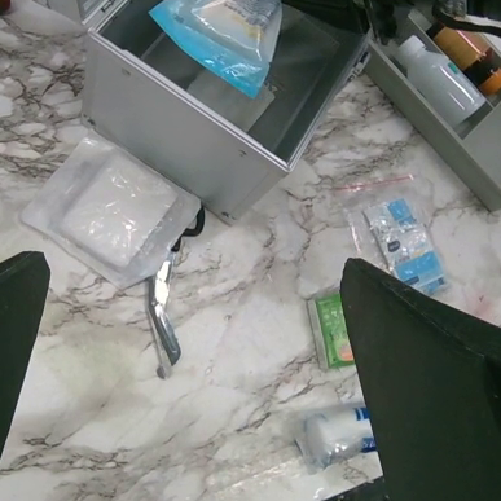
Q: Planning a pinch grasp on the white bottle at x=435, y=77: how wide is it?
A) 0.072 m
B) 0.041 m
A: B) 0.041 m
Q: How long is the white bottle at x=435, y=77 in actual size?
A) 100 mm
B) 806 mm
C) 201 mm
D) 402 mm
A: A) 100 mm
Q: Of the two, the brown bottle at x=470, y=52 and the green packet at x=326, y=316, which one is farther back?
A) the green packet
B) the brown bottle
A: B) the brown bottle
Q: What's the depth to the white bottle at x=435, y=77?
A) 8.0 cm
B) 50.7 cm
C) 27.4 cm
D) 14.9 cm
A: B) 50.7 cm
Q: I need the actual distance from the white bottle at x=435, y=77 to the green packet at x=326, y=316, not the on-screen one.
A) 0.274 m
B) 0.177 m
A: A) 0.274 m
